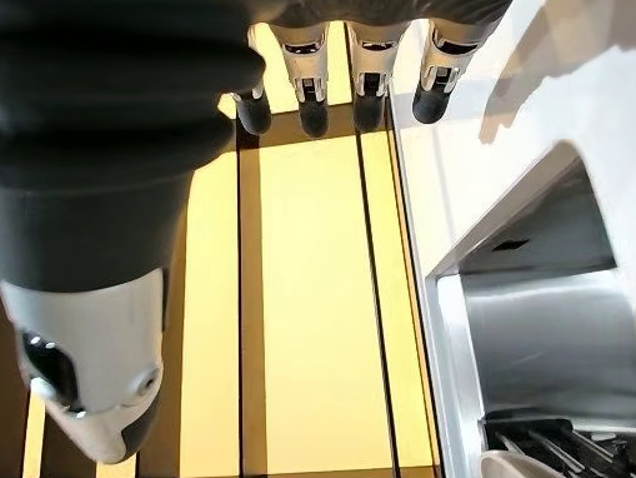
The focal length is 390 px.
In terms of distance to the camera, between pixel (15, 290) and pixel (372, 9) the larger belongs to pixel (372, 9).
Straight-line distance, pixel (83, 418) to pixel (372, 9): 9.7 centimetres.
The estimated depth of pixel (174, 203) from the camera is 6.4 centimetres.
